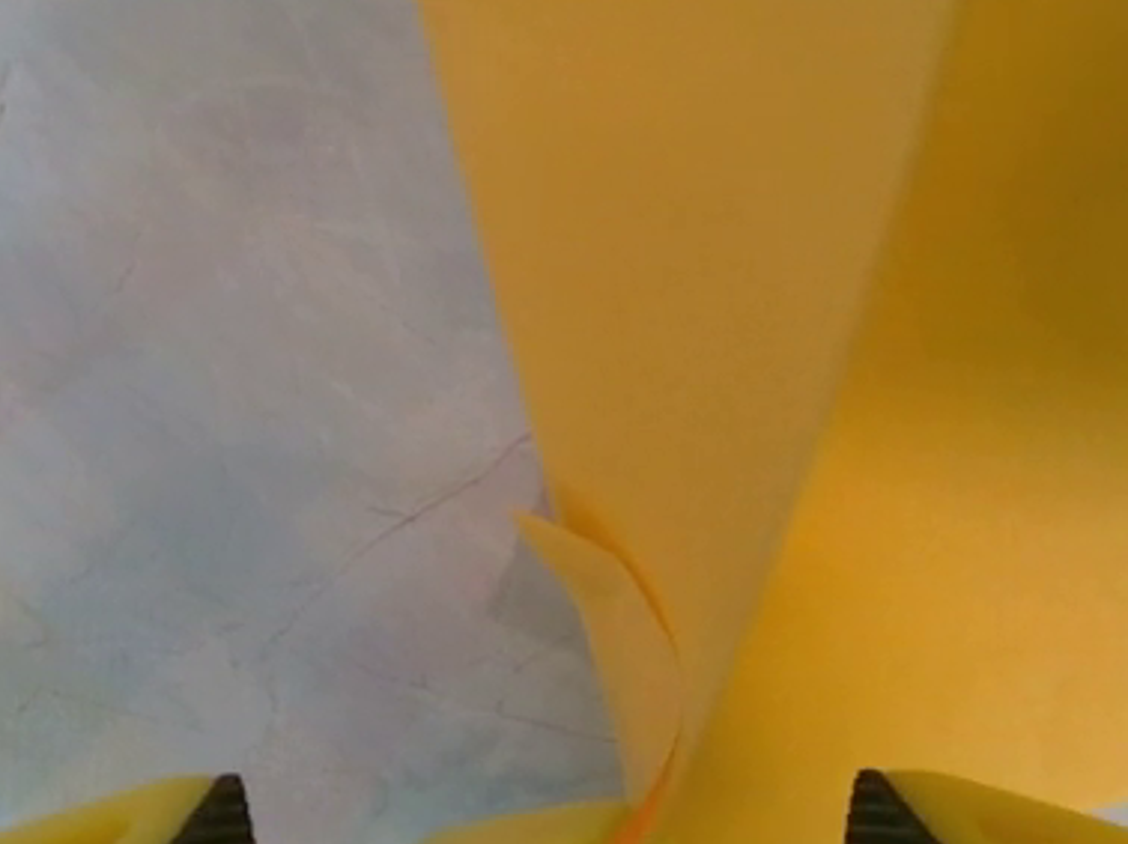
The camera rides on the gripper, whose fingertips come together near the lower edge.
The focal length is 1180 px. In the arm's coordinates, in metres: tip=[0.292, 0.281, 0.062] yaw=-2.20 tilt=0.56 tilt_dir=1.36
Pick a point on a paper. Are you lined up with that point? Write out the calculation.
Paper: pixel (843, 117)
Spot straight below the gripper: (769, 464)
Offset right in the image ~ 0.002 m
Offset up in the image ~ 0.040 m
Image right, in the arm's axes = (cos(yaw), sin(yaw)) = (cos(-2.20), sin(-2.20)) = (-0.589, -0.808)
Image up, in the arm's axes = (-sin(yaw), cos(yaw)) = (0.808, -0.589)
Move = offset right * image right + offset up * image up = 0.002 * (-0.589, -0.808) + 0.040 * (0.808, -0.589) = (0.031, -0.025) m
Target = tip + move = (0.292, 0.281) + (0.031, -0.025) = (0.323, 0.256) m
Length of the move = sqrt(0.031**2 + (-0.025)**2) = 0.040 m
Lined up (within 0.02 m)? 0.040 >= 0.02, so no
